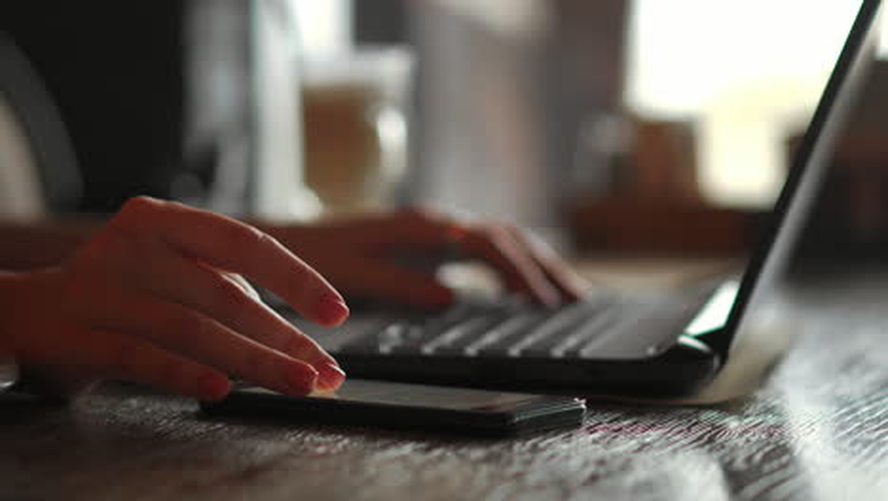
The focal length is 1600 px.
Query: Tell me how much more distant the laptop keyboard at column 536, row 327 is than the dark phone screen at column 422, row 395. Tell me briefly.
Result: by 14.2 centimetres
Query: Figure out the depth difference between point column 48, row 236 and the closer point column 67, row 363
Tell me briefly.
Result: Something like 35.8 centimetres.
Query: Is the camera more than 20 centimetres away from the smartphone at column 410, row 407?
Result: yes
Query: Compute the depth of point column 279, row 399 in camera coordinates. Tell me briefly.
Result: Approximately 55.7 centimetres.
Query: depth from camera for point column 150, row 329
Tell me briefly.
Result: Around 57.1 centimetres.
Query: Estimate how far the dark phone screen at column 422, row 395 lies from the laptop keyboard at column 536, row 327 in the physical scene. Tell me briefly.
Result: Around 15.1 centimetres, point to point.
